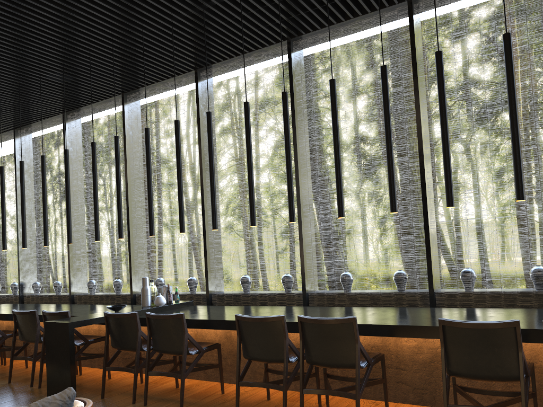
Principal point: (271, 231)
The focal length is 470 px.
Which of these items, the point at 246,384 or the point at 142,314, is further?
the point at 142,314

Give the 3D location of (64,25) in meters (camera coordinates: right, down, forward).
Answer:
(-2.29, -2.28, 5.19)

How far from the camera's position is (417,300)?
16.6 feet

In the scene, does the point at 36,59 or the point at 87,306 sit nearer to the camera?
the point at 36,59

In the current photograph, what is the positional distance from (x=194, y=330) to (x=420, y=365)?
237 centimetres

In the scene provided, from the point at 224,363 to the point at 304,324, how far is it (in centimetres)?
165

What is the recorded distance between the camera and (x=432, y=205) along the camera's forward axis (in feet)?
16.9

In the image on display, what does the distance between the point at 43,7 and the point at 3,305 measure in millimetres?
5055

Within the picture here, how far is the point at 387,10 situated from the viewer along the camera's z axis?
5.25 m

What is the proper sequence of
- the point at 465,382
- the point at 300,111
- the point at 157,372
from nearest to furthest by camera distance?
1. the point at 465,382
2. the point at 157,372
3. the point at 300,111

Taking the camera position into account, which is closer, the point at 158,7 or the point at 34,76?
the point at 158,7

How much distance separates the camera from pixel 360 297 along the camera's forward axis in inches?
212

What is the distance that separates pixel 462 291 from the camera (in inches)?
190

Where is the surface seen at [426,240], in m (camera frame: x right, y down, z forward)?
(1.64, 0.10, 4.95)

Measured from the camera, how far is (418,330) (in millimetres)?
3475

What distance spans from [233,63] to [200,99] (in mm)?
676

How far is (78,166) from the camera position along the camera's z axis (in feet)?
26.4

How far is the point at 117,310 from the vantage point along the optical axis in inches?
200

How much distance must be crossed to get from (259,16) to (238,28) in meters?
0.43

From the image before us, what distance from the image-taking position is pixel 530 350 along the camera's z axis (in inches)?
134

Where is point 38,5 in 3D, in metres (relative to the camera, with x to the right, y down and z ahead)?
(-2.35, -2.28, 4.73)

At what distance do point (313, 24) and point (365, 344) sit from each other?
12.6 feet

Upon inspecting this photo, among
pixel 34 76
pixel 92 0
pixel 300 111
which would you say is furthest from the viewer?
pixel 34 76
